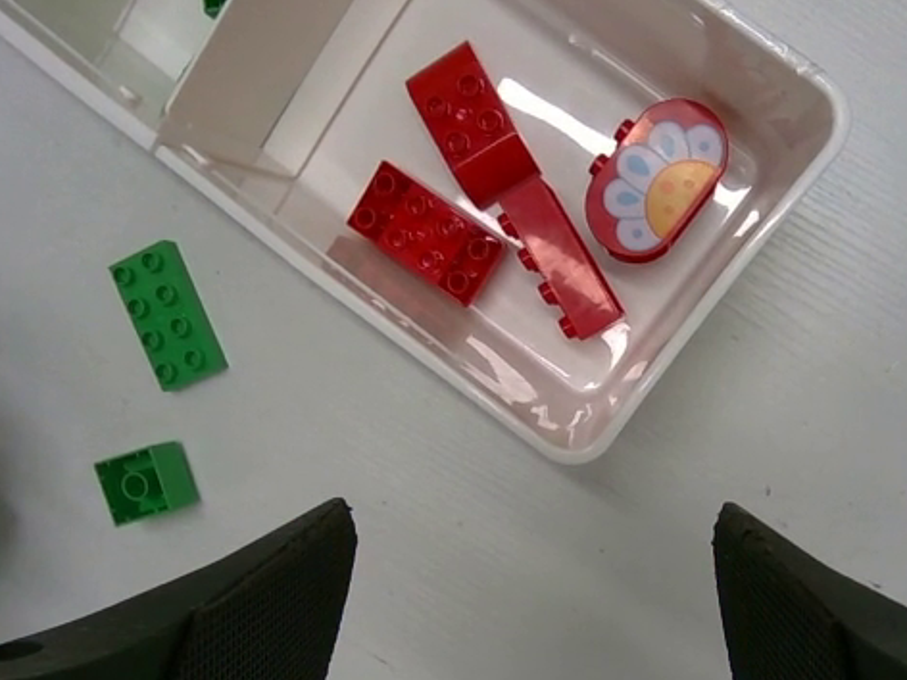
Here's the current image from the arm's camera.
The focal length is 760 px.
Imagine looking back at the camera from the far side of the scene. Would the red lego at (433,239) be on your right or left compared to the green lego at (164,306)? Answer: Left
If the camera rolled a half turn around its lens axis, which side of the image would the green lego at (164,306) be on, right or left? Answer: Right
